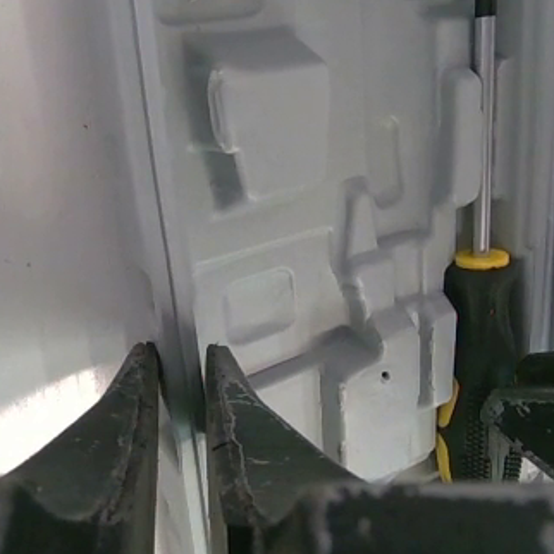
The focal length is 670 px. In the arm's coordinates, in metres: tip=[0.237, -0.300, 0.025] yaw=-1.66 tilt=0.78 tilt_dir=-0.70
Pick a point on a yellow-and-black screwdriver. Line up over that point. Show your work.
Yellow-and-black screwdriver: at (484, 277)
Spot straight below the gripper: (182, 363)
Offset right in the picture ≈ 0.093 m
Offset up in the picture ≈ 0.008 m
Picture right, in the arm's axes = (cos(yaw), sin(yaw)) = (cos(-1.66), sin(-1.66)) = (-0.089, -0.996)
Picture up, in the arm's axes = (-sin(yaw), cos(yaw)) = (0.996, -0.089)
Move = offset right * picture right + offset up * picture up = 0.093 * (-0.089, -0.996) + 0.008 * (0.996, -0.089) = (0.000, -0.093) m
Target = tip + move = (0.237, -0.300) + (0.000, -0.093) = (0.237, -0.393) m
Distance to move = sqrt(0.000^2 + (-0.093)^2) = 0.093 m
Lined up before the move (within 0.02 m)? 0.093 >= 0.02, so no
